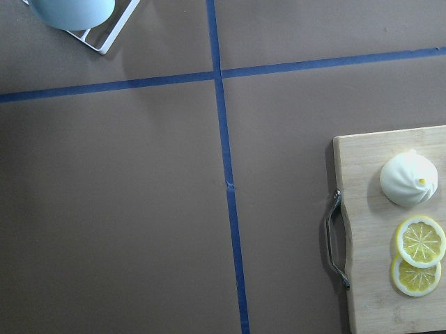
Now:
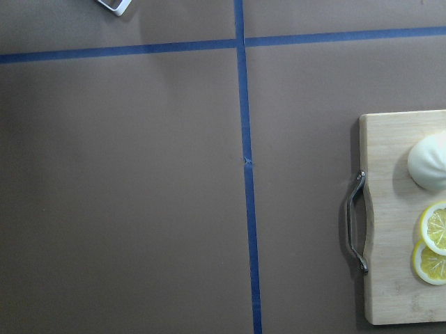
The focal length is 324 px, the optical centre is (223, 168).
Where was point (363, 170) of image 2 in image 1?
[339, 189]
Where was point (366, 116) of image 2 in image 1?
[339, 138]
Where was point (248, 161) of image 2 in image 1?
[230, 185]
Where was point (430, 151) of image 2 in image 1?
[399, 169]
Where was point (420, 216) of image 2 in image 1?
[395, 230]
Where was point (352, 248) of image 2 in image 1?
[334, 265]
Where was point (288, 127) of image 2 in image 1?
[266, 151]
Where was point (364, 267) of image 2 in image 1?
[346, 282]
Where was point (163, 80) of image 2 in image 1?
[146, 112]
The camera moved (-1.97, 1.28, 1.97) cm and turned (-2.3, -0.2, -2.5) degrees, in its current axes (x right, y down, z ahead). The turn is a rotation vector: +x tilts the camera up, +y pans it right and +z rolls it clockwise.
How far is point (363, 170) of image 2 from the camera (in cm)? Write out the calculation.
In image 1: (339, 189)
Lens distortion: small
Without the rotation = (339, 189) rotated by (2.3, 0.2, 2.5) degrees = (339, 181)
Shift in x = 339 - 363 = -24 px
Pixels from centre = 339 - 223 = 116 px
Depth = (focal length * move right - pixels from centre * move ahead) / shift = (324 * (-1.97) - 116 * 1.97) / (-24) = (-638.28 - 228.52) / (-24) = -866.8 / (-24) = 36.1 cm
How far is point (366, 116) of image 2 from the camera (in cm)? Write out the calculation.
In image 1: (339, 138)
Lens distortion: small
Without the rotation = (339, 138) rotated by (2.3, 0.2, 2.5) degrees = (342, 130)
Shift in x = 342 - 366 = -24 px
Pixels from centre = 342 - 223 = 119 px
Depth = (focal length * move right - pixels from centre * move ahead) / shift = (324 * (-1.97) - 119 * 1.97) / (-24) = (-638.28 - 234.43) / (-24) = -872.71 / (-24) = 36.4 cm
